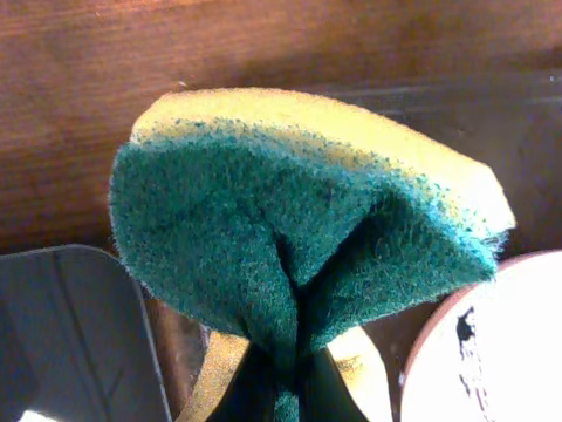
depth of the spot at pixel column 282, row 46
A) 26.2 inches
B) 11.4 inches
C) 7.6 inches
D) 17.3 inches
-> C)
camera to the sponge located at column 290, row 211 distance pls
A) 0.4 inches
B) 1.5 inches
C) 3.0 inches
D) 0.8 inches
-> C)
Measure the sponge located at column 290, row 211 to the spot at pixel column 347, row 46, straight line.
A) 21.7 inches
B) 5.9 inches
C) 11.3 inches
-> B)
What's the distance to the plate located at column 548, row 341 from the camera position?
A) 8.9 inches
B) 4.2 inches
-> A)
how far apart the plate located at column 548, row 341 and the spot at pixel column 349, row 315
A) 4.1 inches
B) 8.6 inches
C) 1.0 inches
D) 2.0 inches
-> B)
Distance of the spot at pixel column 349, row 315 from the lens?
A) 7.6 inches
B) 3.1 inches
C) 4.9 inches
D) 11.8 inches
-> B)
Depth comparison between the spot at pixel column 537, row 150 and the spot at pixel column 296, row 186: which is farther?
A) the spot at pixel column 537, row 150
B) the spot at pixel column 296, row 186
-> A)
